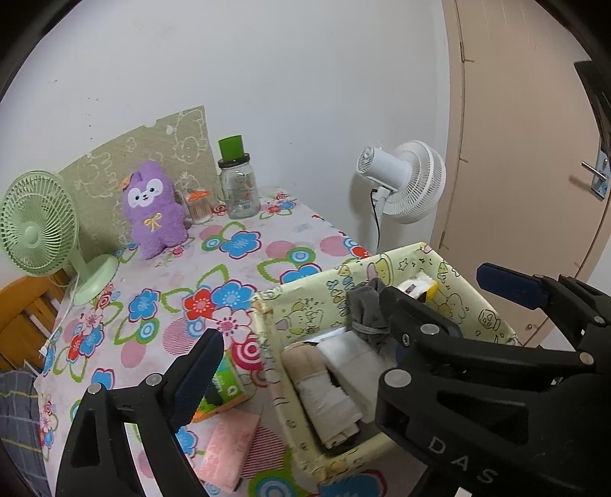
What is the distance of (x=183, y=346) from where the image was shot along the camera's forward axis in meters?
0.271

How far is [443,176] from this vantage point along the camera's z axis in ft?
1.865

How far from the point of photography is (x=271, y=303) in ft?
0.662

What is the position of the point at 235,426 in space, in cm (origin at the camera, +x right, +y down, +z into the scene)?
(-7.2, 15.9, 18.7)

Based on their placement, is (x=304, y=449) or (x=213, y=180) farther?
(x=213, y=180)

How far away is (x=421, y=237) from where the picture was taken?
1.270 meters

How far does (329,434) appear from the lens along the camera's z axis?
138mm

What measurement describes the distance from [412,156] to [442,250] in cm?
77.5

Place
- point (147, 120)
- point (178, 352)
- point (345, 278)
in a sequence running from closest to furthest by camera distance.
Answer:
point (345, 278) < point (178, 352) < point (147, 120)

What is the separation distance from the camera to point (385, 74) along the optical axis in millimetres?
594

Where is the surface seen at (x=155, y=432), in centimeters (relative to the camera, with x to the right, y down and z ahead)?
(-4.4, 4.7, 4.4)

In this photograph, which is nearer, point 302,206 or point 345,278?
point 345,278

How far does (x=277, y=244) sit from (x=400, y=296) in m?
0.345

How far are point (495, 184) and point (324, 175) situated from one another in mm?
773

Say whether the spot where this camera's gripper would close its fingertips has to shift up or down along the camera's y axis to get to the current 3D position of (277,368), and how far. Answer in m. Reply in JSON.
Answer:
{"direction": "down", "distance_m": 0.035}

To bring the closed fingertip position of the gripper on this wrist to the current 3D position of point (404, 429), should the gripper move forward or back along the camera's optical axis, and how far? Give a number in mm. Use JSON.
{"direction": "back", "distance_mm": 80}

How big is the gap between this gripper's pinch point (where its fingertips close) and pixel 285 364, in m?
0.075

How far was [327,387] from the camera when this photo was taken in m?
0.167

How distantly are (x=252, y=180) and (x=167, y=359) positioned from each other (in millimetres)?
393

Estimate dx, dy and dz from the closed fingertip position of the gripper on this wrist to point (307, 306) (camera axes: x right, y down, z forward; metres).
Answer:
(0.000, 0.002, 0.089)

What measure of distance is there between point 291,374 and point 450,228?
1.237m

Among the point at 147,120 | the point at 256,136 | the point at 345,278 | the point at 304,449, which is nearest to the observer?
the point at 304,449

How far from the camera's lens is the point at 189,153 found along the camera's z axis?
48.7 cm

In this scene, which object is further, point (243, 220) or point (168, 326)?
point (243, 220)

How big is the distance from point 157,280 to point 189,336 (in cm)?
17.4

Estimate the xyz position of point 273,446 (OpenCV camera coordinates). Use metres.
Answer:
(-0.033, 0.172, 0.177)

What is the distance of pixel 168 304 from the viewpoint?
331 millimetres
